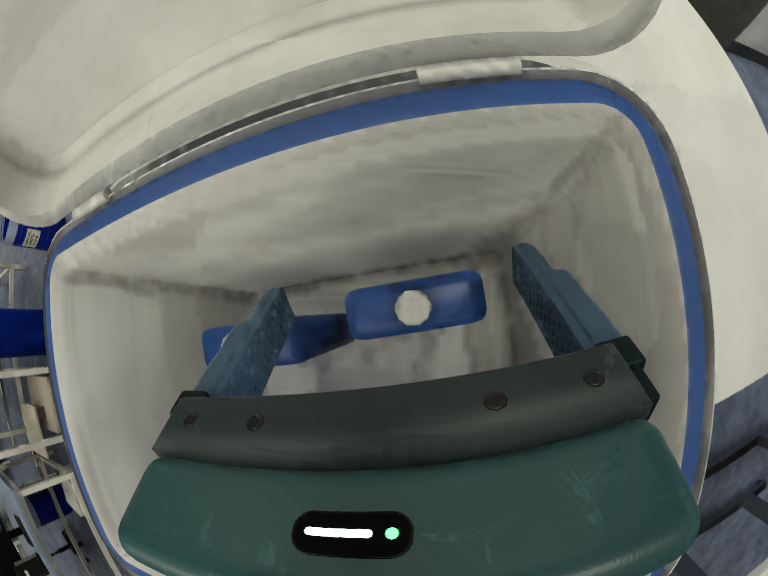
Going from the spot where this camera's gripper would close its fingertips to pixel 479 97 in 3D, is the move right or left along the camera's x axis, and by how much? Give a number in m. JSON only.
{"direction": "right", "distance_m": 0.028}

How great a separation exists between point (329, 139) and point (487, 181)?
81 mm

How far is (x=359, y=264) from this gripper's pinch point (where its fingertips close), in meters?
0.168

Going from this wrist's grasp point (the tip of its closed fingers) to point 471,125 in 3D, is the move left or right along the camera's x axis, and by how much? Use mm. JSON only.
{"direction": "right", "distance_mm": 25}

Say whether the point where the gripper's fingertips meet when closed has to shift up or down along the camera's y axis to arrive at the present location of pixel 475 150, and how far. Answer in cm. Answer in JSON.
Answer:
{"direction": "up", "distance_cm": 5.1}

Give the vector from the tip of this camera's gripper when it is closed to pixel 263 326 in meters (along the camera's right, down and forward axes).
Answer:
(-0.057, 0.018, -0.022)

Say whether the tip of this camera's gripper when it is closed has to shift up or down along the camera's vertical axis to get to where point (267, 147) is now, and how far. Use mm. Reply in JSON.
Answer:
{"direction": "up", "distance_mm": 51}

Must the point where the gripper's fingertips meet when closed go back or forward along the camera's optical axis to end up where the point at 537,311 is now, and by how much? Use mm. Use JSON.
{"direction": "back", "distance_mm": 37}

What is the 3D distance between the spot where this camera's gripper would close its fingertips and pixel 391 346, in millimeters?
218

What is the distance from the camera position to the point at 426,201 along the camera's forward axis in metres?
0.167

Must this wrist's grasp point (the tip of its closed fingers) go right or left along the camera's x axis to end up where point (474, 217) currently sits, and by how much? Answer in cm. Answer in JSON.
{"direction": "right", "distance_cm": 5.4}

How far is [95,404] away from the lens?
154 millimetres

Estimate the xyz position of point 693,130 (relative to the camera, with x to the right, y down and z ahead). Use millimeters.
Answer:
(522, -266, 322)

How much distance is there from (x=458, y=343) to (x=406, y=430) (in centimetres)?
30.6

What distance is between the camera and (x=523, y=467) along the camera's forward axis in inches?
1.65

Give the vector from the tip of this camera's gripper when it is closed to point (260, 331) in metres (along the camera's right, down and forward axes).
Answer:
(-0.057, 0.020, -0.025)

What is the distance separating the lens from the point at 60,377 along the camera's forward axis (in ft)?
0.438

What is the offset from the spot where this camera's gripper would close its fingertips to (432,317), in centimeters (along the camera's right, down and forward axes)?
(2.4, 2.0, 4.4)

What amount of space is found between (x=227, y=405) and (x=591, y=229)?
0.543 feet

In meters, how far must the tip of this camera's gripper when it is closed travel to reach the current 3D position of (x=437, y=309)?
0.053
